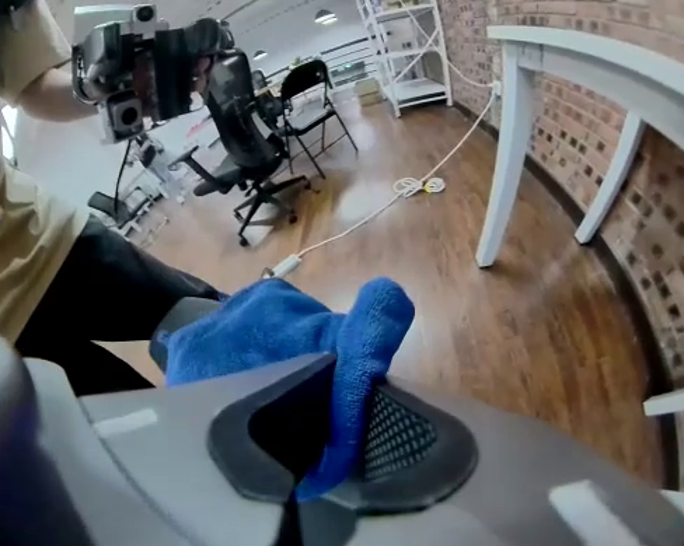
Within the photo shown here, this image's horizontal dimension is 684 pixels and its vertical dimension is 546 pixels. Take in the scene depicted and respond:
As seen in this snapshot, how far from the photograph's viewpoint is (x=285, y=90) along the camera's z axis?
101.1cm

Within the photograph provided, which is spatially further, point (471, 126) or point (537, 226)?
point (471, 126)

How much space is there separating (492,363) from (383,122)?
224.4cm

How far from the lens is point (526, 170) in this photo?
0.91 m

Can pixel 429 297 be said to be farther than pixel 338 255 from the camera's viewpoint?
No

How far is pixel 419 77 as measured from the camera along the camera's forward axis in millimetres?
1990

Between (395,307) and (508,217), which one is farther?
(508,217)

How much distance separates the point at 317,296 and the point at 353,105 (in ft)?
9.85

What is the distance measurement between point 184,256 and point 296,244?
1217mm

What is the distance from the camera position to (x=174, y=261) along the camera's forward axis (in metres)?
1.68

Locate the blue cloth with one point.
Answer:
(267, 328)

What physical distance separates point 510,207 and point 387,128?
5.651 ft

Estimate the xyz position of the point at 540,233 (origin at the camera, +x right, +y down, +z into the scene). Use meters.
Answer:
(0.876, -0.155, 0.717)

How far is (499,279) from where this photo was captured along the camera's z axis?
703 mm

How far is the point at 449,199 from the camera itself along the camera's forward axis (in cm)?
100.1

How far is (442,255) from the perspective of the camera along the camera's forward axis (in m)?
0.85

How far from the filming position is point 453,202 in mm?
979

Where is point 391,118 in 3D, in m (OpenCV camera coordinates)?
(0.523, -1.621, 1.857)
